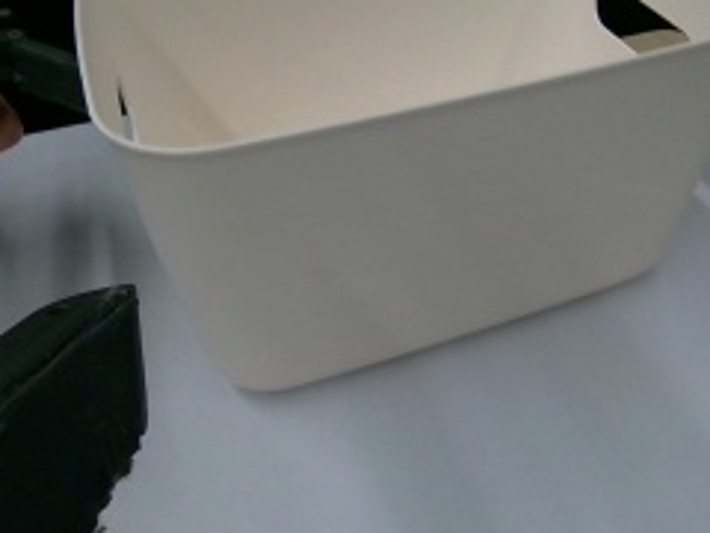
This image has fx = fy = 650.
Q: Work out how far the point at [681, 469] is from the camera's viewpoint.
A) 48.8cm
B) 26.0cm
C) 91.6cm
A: B
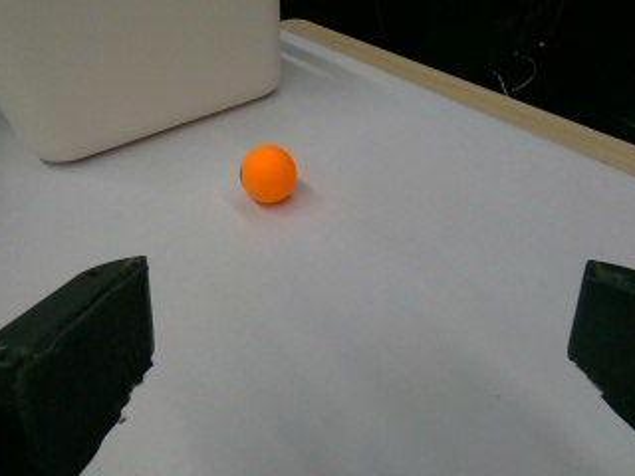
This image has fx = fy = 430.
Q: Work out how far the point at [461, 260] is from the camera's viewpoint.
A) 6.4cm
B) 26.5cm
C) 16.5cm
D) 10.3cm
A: B
